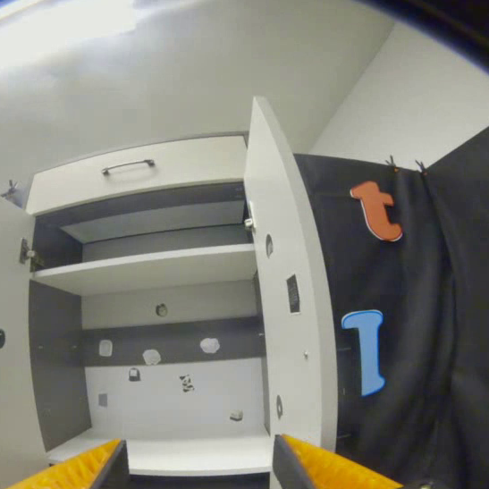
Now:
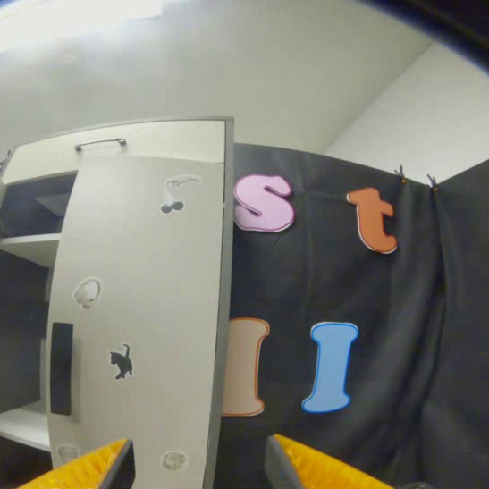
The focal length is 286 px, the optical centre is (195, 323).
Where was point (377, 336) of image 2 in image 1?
[399, 319]
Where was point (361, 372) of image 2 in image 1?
[390, 354]
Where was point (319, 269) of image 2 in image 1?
[339, 264]
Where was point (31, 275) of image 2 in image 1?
[70, 306]
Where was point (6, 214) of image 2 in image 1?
[39, 246]
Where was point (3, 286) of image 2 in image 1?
[47, 319]
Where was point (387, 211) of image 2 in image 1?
[388, 201]
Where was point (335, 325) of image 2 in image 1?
[362, 314]
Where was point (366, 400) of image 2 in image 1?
[400, 380]
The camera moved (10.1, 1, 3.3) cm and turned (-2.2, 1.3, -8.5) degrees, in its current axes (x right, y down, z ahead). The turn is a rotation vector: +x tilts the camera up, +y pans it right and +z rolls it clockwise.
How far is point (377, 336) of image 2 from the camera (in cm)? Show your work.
In image 1: (399, 319)
Lens distortion: too large to triangulate
Depth by eye: about 83.0 cm
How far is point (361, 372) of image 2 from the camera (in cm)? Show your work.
In image 1: (390, 354)
Lens distortion: too large to triangulate
Depth by eye: about 83.2 cm
